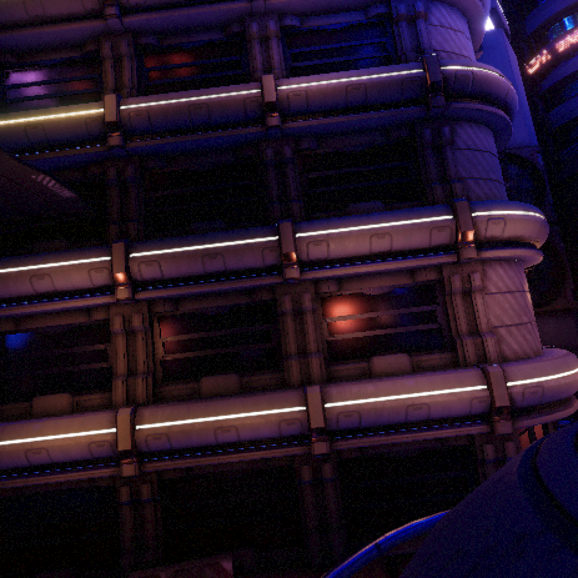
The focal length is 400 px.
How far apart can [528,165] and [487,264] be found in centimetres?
1161

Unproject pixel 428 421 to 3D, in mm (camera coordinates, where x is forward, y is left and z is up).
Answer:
(11041, -3775, -3552)

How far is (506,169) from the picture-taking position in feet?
66.8

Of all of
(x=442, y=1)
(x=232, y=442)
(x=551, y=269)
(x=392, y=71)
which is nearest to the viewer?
(x=232, y=442)

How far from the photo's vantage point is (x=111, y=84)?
13.0 m

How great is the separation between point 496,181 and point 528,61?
76.9ft

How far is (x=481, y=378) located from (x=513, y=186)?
13.4m

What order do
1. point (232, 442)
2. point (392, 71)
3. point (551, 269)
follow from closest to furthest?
point (232, 442)
point (392, 71)
point (551, 269)

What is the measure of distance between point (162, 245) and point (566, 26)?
32.5 metres

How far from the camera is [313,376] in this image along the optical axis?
451 inches

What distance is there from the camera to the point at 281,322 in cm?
1195

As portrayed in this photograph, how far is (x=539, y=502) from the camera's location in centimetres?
184

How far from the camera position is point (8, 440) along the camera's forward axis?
10.7 m

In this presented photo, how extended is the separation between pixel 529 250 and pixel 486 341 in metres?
3.24

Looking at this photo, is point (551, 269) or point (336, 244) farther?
point (551, 269)

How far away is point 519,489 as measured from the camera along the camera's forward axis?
2064 millimetres

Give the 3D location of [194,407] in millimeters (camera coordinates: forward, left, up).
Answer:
(10842, 2555, -3162)

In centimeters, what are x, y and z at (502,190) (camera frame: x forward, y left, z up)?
(1338, -715, 333)

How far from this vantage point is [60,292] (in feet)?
38.2

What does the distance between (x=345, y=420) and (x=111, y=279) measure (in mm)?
7586

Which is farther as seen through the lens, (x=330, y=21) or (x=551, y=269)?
(x=551, y=269)

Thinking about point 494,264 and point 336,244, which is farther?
point 494,264

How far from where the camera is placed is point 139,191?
12573 mm
